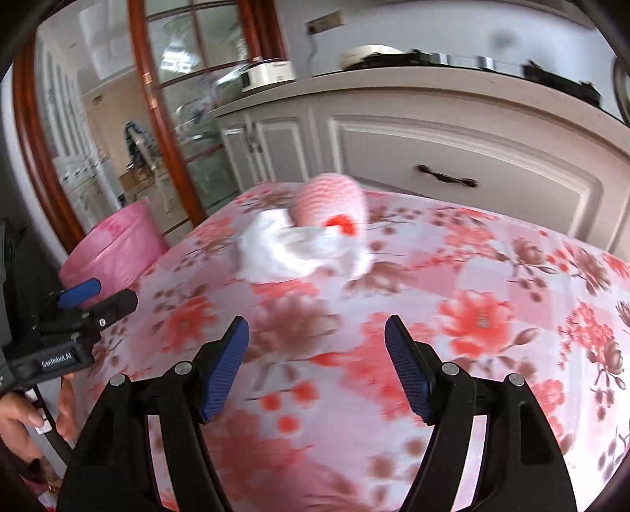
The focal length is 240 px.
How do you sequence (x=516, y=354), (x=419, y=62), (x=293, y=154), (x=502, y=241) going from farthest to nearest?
(x=293, y=154)
(x=419, y=62)
(x=502, y=241)
(x=516, y=354)

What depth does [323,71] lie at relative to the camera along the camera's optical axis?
3.333 ft

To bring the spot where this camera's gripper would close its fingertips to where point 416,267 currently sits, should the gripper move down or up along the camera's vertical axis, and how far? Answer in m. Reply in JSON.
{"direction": "up", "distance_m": 0.029}

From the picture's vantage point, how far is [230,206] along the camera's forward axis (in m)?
0.428

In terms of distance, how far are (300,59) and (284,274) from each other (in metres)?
1.442

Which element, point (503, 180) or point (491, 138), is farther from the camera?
point (503, 180)

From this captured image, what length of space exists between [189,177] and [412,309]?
140.6cm

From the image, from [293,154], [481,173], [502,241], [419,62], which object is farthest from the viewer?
[293,154]

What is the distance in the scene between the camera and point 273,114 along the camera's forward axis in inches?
26.86

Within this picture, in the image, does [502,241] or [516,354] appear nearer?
[516,354]

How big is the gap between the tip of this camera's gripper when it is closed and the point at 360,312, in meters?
0.083

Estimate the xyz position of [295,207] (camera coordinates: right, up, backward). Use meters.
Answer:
(-0.023, 0.057, -0.260)

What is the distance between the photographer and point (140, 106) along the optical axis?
3411mm

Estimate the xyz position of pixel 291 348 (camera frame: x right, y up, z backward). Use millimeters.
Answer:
(-21, -72, -188)

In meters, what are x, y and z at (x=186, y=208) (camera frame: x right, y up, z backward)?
(-0.780, 0.307, -1.271)

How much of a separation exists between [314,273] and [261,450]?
0.577 feet

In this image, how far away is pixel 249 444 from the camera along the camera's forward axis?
0.129 meters

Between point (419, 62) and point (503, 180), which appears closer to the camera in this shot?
point (503, 180)

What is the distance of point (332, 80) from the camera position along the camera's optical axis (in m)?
0.425

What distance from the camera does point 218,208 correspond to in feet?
4.789

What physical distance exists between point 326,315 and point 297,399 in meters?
0.079

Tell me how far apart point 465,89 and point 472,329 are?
0.344 meters

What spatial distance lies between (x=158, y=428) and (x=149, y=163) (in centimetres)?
266.1

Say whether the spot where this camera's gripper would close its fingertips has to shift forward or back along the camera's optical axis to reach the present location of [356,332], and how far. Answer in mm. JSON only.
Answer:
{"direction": "forward", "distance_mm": 60}

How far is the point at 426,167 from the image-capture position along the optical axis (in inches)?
16.64

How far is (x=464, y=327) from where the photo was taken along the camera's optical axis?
16.9cm

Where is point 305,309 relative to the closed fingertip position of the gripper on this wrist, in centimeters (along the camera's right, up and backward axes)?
(-1.2, -0.8, -8.8)
